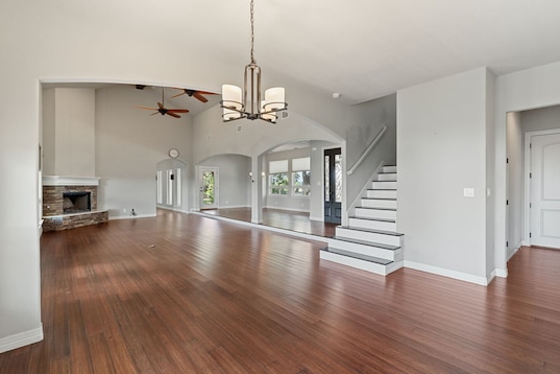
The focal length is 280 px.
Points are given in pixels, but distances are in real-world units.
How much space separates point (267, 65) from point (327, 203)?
5.69 meters

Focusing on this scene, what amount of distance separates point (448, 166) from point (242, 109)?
308 centimetres

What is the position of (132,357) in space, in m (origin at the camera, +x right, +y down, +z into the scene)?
(-1.15, 1.32, 2.16)

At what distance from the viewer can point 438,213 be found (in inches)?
163

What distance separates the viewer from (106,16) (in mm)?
2671

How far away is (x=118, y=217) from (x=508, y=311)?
10713mm

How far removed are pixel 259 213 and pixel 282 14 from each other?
645cm

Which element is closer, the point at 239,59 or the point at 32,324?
the point at 32,324

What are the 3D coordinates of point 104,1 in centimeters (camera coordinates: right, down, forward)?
(-160, -169, 250)

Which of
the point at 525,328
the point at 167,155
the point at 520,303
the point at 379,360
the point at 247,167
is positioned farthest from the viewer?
the point at 247,167

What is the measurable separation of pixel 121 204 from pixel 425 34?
33.9 ft

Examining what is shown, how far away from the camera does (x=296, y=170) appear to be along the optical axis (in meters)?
11.6

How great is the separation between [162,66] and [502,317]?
14.6 ft

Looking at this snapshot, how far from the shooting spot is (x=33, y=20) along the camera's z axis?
2.35 metres

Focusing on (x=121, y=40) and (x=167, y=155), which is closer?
(x=121, y=40)

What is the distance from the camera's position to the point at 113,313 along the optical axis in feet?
9.36

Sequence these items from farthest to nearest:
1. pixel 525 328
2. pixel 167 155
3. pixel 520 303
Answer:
pixel 167 155, pixel 520 303, pixel 525 328

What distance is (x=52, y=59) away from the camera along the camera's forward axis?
2.43 metres

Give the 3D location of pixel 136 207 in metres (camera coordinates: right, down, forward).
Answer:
(-5.36, 0.75, 10.25)

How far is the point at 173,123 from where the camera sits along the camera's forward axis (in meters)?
11.2

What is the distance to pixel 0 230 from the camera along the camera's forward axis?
222cm

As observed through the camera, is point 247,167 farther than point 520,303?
Yes

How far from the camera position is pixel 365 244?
454 cm
